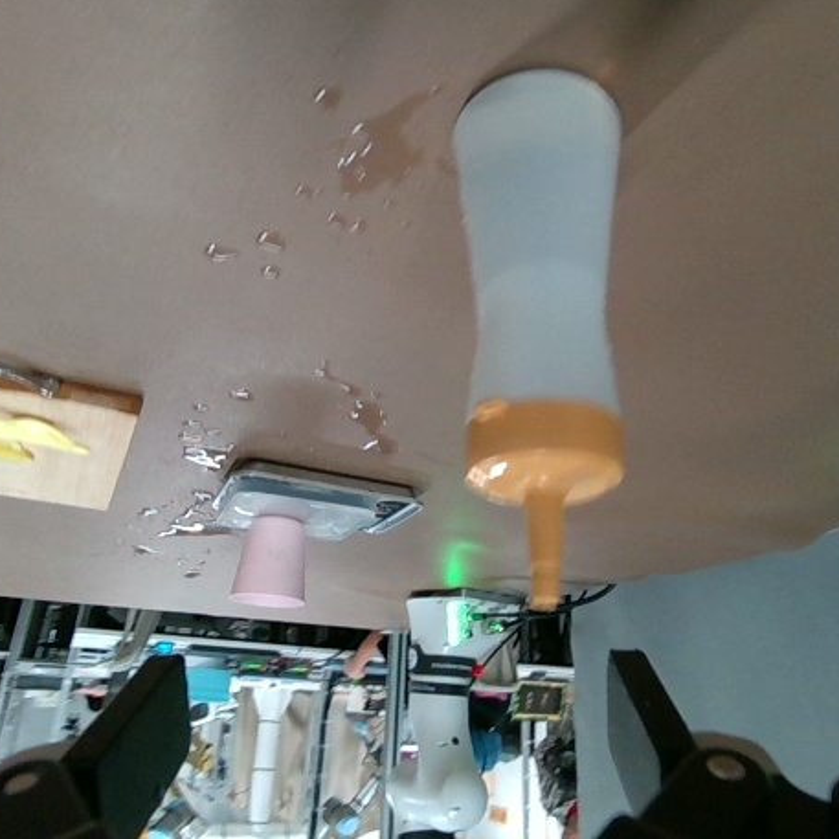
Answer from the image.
The pink cup sits, compared with the translucent bottle, to the left in the photo.
toward the translucent bottle, the camera-relative depth direction for the pink cup: closer
The way the translucent bottle must go, vertically in the frame, to land at the pink cup is down.
